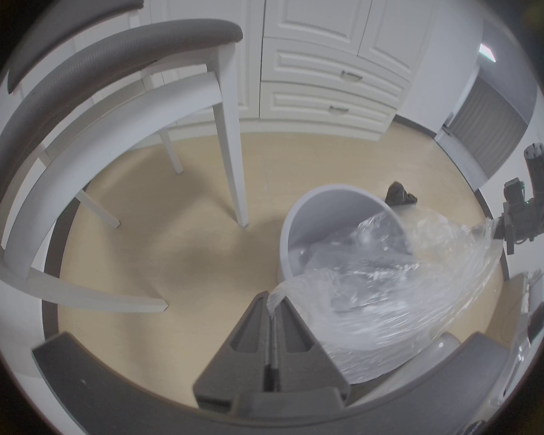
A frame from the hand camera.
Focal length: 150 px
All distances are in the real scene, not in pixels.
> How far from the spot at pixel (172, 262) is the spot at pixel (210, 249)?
12.3 centimetres
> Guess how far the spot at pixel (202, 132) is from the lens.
65.3 centimetres
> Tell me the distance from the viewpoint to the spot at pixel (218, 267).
38.3 centimetres
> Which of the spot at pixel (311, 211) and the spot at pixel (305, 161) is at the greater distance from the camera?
the spot at pixel (305, 161)
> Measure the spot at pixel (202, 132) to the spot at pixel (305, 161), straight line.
53.3 centimetres
